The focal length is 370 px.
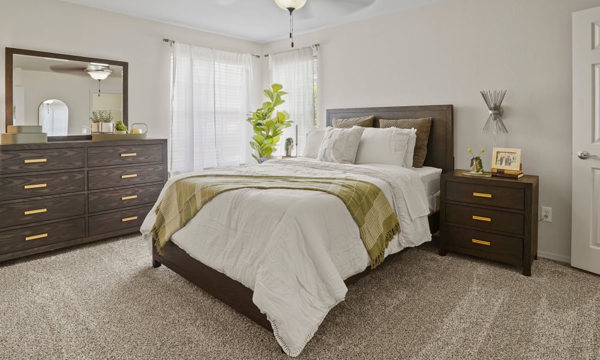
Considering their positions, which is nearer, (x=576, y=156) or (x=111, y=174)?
(x=576, y=156)

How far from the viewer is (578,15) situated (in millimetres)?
2715

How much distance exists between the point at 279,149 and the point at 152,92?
1.90 metres

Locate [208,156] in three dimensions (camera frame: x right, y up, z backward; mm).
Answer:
(-1207, 313, -4918)

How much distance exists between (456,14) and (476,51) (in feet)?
1.40

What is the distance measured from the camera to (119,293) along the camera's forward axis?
2523mm

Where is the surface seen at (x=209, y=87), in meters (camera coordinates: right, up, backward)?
(-1.19, 1.20, -4.88)

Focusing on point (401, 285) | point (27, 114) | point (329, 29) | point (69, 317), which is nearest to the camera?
point (69, 317)

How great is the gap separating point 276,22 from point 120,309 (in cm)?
352

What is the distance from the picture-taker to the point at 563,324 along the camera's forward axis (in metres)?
2.09

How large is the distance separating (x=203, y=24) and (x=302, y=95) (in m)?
1.50

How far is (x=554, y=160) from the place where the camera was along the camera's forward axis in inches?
121

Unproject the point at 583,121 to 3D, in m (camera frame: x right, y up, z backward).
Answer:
(2.09, 0.43, -2.75)

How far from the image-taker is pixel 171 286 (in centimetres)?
264

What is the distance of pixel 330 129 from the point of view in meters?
3.92

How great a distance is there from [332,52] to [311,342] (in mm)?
3665

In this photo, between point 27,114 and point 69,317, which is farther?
point 27,114

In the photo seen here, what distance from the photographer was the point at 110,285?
2.66 meters

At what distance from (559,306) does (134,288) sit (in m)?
2.77

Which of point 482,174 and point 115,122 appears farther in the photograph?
point 115,122

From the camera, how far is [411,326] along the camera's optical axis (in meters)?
2.09

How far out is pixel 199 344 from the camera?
76.2 inches

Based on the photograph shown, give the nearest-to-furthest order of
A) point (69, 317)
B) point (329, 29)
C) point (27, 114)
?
point (69, 317) < point (27, 114) < point (329, 29)
